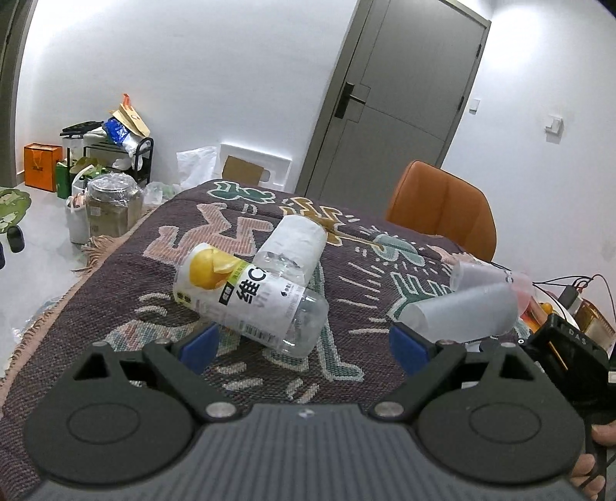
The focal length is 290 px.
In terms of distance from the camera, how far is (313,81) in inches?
57.44

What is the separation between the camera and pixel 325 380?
0.239 meters

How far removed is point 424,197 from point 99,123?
1962mm

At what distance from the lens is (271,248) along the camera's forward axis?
0.280m

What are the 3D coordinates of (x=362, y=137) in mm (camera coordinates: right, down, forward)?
(355, -744, 1645)

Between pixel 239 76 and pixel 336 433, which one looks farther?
pixel 239 76

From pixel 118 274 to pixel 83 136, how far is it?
1.768m

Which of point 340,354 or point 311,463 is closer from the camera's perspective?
point 311,463

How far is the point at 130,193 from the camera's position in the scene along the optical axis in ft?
3.576

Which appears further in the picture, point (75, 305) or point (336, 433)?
point (75, 305)

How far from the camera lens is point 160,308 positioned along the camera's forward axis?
0.801ft

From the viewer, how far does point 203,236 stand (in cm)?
36.9

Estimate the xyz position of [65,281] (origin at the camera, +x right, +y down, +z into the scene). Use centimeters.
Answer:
(-117.6, 11.7, 103.2)

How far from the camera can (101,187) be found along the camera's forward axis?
100.9 centimetres

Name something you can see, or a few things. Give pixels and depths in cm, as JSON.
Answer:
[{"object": "orange chair", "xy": [443, 208], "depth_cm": 90.5}, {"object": "lemon label", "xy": [250, 301], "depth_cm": 22.2}, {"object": "patterned cloth", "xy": [135, 308], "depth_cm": 23.2}, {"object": "translucent cup", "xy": [462, 314], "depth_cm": 31.3}]

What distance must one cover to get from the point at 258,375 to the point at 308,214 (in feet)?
1.171

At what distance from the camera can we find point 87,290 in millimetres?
225

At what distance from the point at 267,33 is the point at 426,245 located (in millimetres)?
1531
